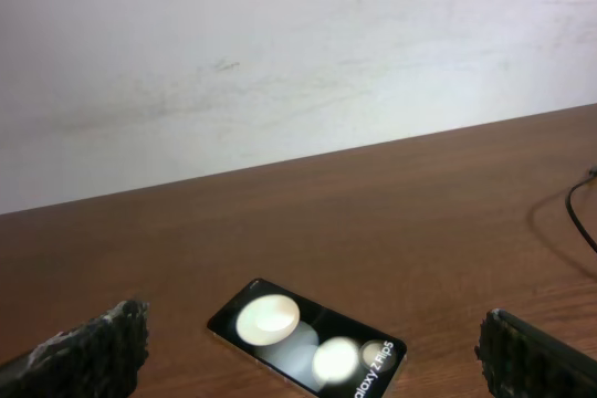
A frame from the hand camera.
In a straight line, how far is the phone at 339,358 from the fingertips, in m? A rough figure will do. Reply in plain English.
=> approx 0.20 m
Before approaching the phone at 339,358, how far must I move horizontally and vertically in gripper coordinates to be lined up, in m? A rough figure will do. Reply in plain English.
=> You'd move 0.02 m to the right and 0.16 m down.
